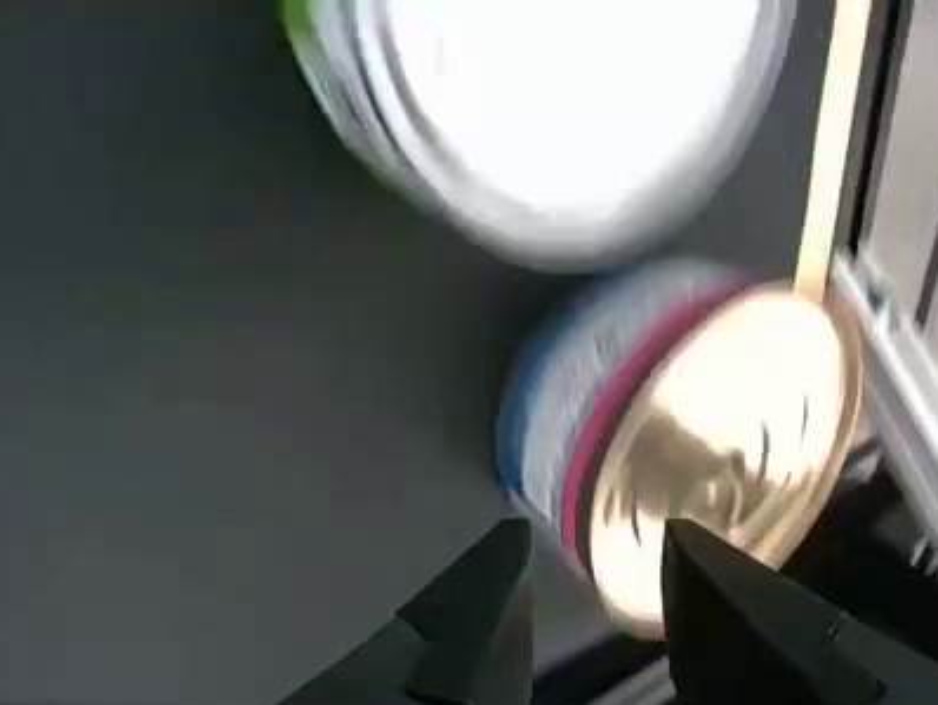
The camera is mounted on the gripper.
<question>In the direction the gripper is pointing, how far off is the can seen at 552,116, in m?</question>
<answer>0.025</answer>
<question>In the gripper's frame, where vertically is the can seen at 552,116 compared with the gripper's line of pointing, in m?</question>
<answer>0.061 up</answer>
